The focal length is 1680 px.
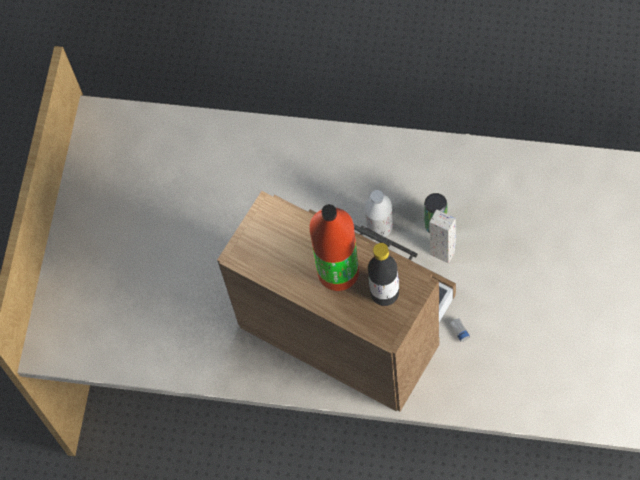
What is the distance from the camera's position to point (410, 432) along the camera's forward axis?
14.785 ft

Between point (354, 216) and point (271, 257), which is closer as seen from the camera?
point (271, 257)

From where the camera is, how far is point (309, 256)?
3555 mm

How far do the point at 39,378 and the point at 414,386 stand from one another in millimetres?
879

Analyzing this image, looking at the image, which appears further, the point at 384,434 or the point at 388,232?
the point at 384,434

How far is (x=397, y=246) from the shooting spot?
3920 mm

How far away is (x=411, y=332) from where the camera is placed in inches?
138.04

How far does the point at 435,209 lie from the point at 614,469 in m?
1.013

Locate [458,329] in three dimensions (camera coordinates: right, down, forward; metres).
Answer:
(0.318, 0.206, 3.867)

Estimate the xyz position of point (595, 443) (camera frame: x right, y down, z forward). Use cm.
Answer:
(61.7, 45.6, 376.8)

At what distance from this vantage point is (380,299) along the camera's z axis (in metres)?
3.467

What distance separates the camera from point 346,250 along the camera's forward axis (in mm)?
3343

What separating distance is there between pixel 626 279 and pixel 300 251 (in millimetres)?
835

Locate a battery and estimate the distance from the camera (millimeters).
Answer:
[460,330], 3865 millimeters

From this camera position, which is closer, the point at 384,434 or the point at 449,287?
the point at 449,287

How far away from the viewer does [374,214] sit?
3883mm

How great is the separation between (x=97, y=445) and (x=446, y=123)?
1352 millimetres

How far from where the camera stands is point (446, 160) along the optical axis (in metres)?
4.065
